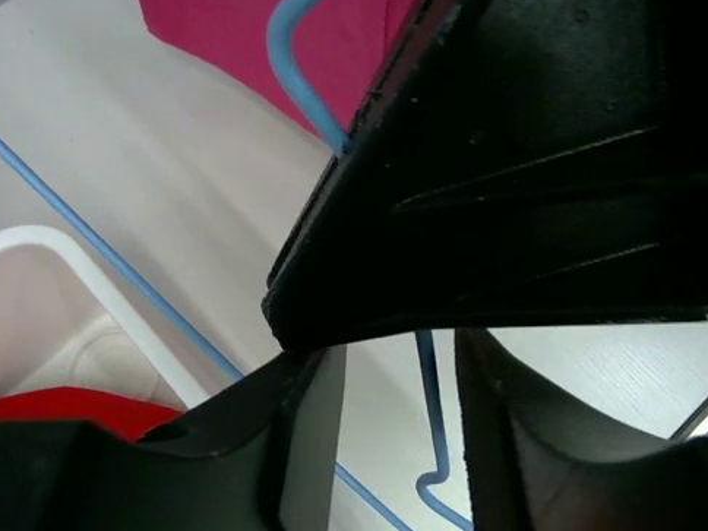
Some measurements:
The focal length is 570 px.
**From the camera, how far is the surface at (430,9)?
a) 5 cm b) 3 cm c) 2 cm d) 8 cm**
d)

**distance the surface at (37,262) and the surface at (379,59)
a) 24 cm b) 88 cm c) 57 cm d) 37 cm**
a)

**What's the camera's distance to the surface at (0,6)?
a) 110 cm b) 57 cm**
b)

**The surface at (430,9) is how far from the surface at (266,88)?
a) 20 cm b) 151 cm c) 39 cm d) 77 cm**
c)

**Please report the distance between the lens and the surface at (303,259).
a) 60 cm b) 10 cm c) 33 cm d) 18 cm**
b)

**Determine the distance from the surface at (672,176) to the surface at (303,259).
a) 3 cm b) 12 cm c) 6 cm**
c)

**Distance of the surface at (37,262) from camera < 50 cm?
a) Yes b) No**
a)

